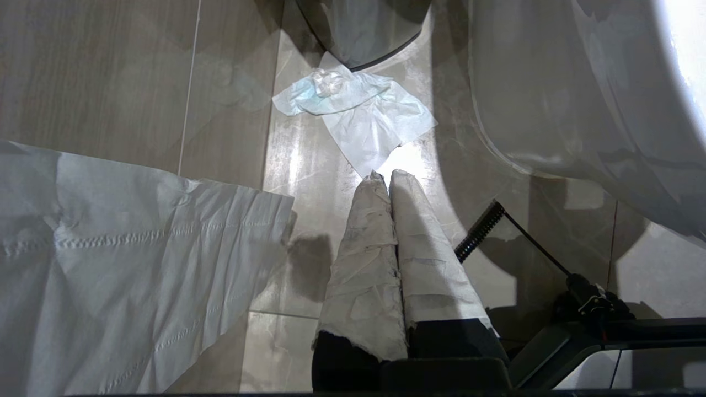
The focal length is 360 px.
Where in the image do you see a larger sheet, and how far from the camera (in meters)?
[122,265], 0.117 meters

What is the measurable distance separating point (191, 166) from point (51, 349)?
305 millimetres

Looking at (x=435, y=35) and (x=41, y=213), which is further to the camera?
(x=435, y=35)

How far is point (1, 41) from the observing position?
6.84 inches

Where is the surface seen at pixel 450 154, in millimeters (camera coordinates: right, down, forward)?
(173, -92, 622)

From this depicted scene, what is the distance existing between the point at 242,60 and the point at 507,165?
45.9 centimetres

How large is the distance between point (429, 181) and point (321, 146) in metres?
0.198

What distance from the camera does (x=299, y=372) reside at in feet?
2.023

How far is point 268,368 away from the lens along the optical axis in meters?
0.618

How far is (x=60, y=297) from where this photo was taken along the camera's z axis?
0.309 feet

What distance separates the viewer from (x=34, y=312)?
8.7 cm

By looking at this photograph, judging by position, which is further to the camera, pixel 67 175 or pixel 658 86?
pixel 658 86

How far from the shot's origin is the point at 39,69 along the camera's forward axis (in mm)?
195

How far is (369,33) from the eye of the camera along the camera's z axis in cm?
50.9

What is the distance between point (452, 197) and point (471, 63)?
23.8cm

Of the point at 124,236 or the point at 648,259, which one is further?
the point at 648,259

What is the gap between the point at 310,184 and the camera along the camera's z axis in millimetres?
619

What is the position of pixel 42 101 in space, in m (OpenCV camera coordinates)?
(-0.175, -0.060, 0.199)
